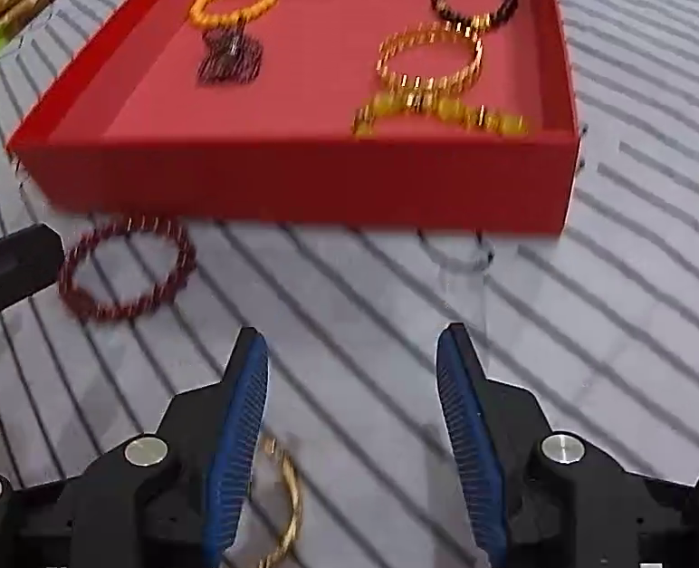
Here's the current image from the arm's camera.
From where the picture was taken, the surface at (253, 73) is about 29 centimeters away.
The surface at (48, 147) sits 21 centimeters from the camera.
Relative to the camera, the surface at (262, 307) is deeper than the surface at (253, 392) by 10 centimeters.
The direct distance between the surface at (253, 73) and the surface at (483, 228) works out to 16 centimeters.
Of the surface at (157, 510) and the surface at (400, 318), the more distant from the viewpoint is the surface at (400, 318).
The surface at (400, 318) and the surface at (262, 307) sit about 5 centimeters from each other.
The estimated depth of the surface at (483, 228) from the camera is 20 centimeters.
